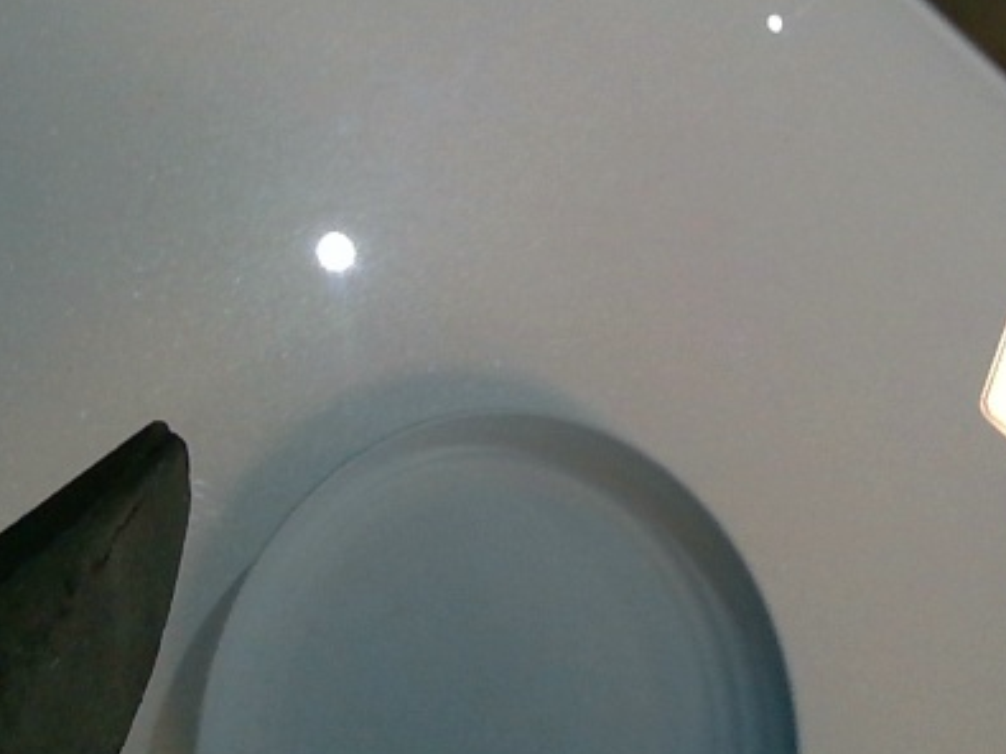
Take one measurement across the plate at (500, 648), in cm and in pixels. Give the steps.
Actual size ≈ 19.1 cm
Edges: (207, 631), (772, 631)
Size in pixels = 772 - 207 = 565 px
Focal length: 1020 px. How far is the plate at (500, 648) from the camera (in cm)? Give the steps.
Depth = focal length × actual size / size in pixels = 1020 × 19.1 / 565 = 34.5 cm
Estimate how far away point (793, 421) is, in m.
0.43
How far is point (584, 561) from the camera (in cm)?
35.5
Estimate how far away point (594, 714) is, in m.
0.34
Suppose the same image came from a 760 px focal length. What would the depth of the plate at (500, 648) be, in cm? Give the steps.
Depth = focal length × actual size / size in pixels = 760 × 19.1 / 565 = 25.7 cm
